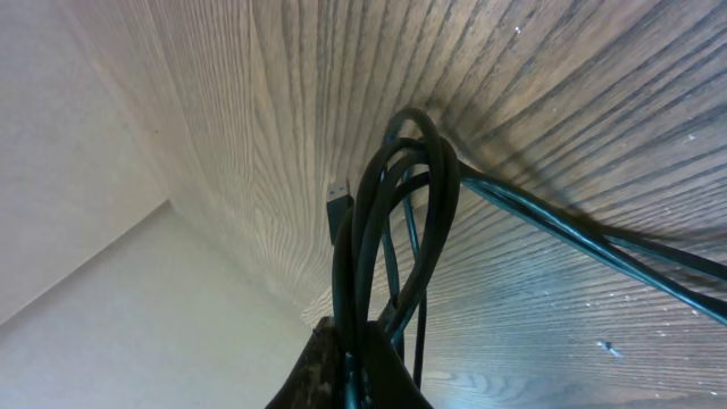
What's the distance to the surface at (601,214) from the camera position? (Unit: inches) About 5.4 inches.
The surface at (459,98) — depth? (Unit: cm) About 14.0 centimeters from the camera.
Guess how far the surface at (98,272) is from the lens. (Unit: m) 0.738 meters from the camera.
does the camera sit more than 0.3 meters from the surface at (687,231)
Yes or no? No.
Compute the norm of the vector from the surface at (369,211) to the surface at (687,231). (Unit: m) Best guess: 0.109 meters.
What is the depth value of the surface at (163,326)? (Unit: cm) It's 74.9 centimeters away.
